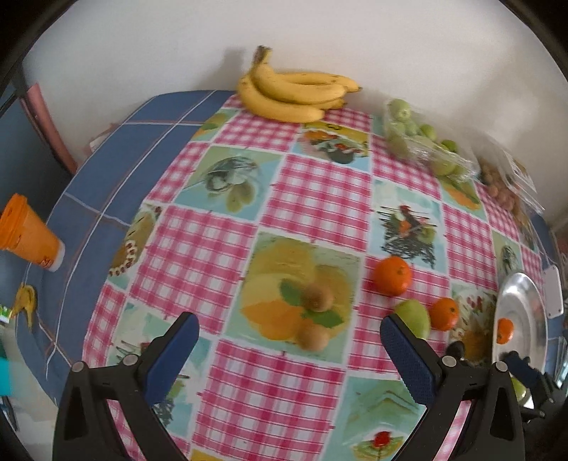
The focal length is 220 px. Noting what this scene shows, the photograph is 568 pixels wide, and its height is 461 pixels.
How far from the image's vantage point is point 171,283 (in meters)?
0.202

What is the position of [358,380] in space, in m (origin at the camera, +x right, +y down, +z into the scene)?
(0.067, 0.123, 0.170)

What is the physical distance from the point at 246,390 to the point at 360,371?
10.6 centimetres

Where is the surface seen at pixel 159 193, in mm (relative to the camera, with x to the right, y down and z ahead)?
(-172, -75, 250)

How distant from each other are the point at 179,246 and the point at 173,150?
18.3 cm

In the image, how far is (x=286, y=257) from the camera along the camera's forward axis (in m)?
0.220

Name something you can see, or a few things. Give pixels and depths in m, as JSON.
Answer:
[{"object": "green pear", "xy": [414, 316], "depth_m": 0.166}]

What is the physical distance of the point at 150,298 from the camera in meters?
0.193

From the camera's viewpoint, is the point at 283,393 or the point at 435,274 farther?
the point at 435,274

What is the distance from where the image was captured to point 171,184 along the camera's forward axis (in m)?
0.257

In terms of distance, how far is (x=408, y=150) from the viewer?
26.6 cm

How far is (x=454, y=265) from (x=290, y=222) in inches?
8.73

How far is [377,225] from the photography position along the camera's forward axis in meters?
0.243

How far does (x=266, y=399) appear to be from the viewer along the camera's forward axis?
0.160m

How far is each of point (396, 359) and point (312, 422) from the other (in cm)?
12.7

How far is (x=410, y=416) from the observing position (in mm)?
149

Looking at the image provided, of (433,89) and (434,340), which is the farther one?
(433,89)

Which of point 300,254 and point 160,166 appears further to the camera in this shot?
point 160,166
